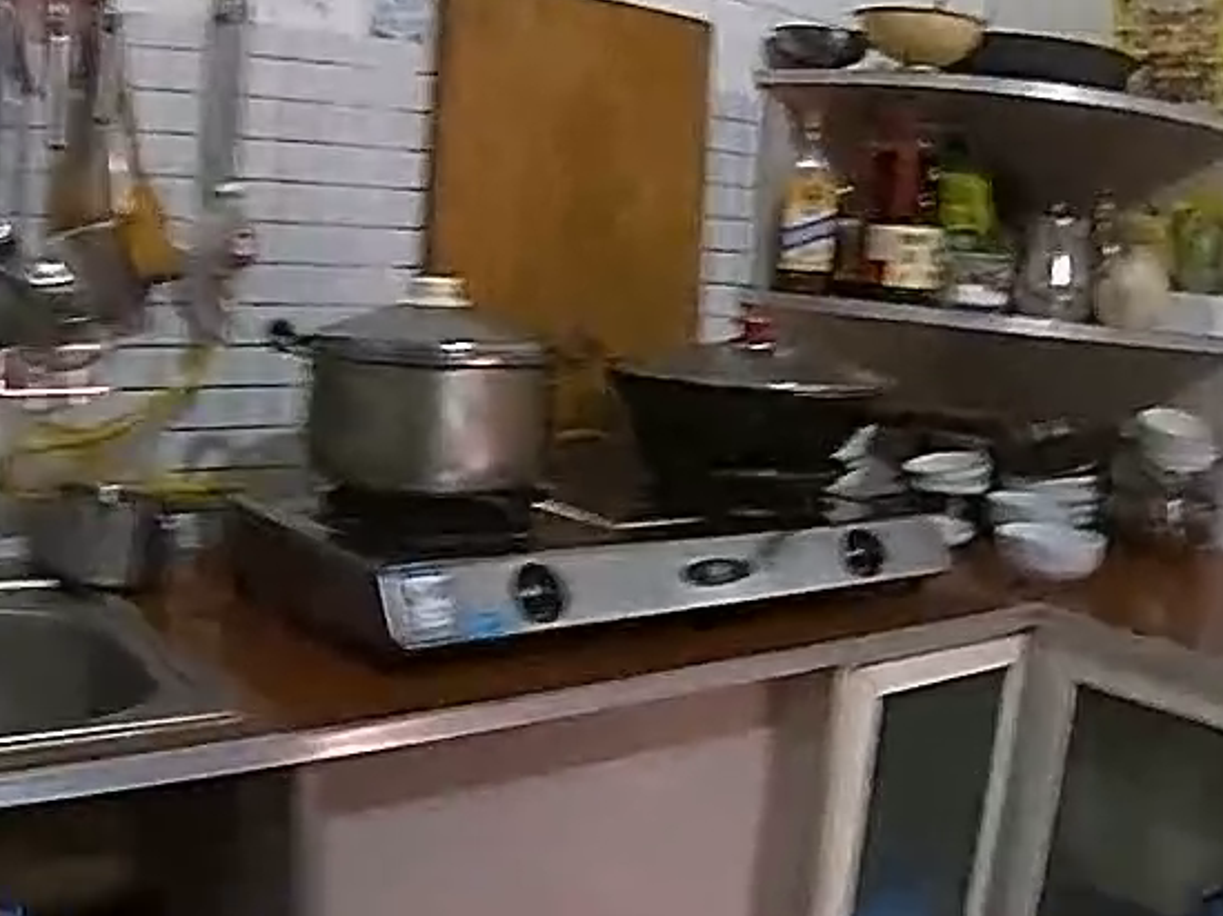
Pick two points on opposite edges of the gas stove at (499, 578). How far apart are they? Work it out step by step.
Real span ≈ 64.2 cm
Edge pixels: (237, 571), (862, 588)
Span in pixels = √((862 − 237)² + (588 − 571)²) = 625 px
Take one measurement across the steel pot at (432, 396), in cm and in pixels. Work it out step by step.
Real span ≈ 22.6 cm
Edge pixels: (310, 387), (550, 387)
Span in pixels = 550 − 310 = 240 px
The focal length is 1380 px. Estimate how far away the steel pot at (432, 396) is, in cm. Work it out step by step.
Depth = focal length × real span ÷ span in pixels = 1380 × 22.6 ÷ 240 = 130.0 cm
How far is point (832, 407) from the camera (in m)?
1.47
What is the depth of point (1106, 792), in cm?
150.4
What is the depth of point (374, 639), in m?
1.13
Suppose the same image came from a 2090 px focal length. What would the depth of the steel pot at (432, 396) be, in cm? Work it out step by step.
Depth = focal length × real span ÷ span in pixels = 2090 × 22.6 ÷ 240 = 196.8 cm
